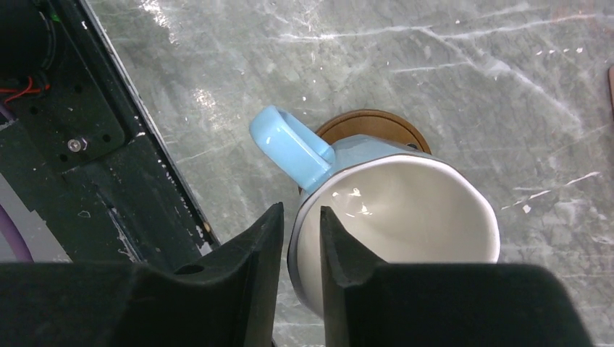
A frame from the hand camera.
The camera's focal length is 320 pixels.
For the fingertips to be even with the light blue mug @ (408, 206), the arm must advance 1.4 centimetres.
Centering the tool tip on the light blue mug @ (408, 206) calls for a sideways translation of 5.7 centimetres to the right.
